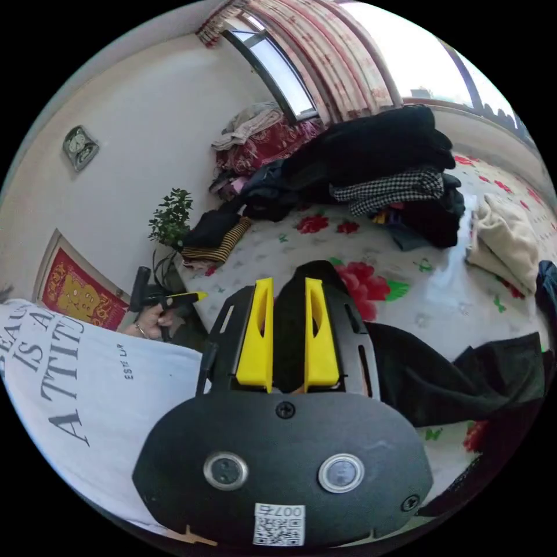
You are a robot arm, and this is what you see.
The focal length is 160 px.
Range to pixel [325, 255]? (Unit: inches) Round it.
25 in
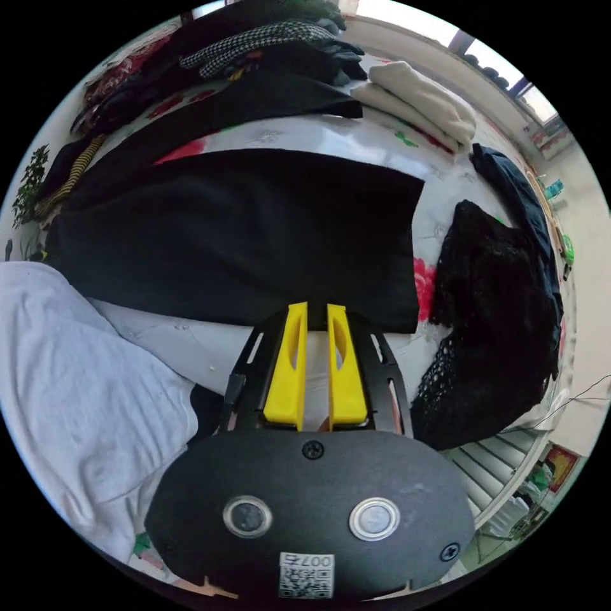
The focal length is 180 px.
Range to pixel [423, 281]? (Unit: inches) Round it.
9 in
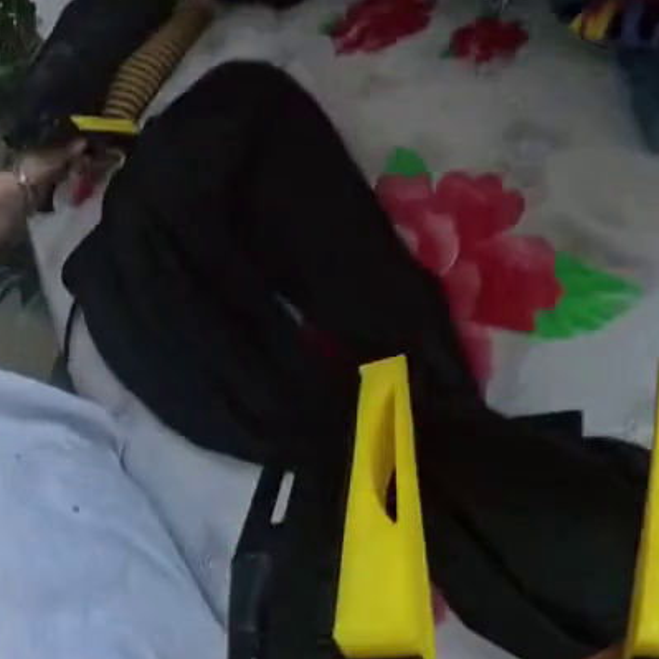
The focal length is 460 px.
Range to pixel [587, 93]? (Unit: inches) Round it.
16 in
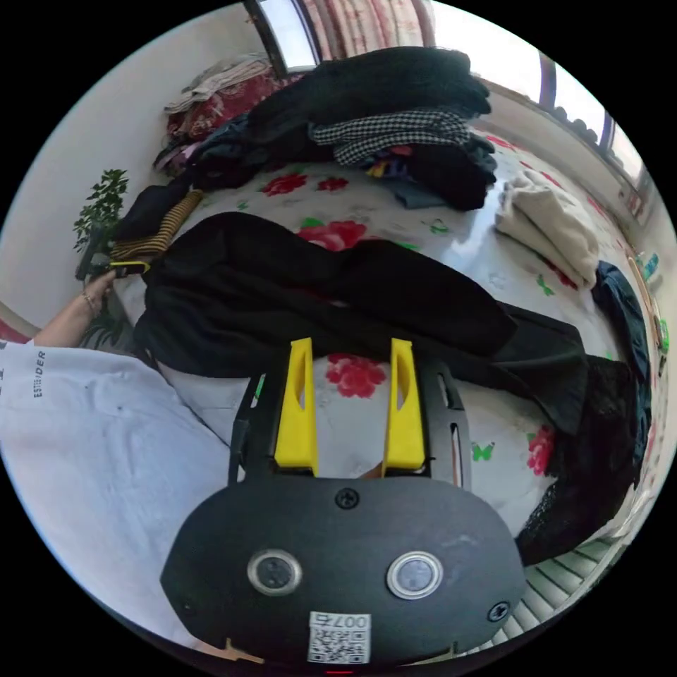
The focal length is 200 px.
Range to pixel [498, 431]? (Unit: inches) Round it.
10 in
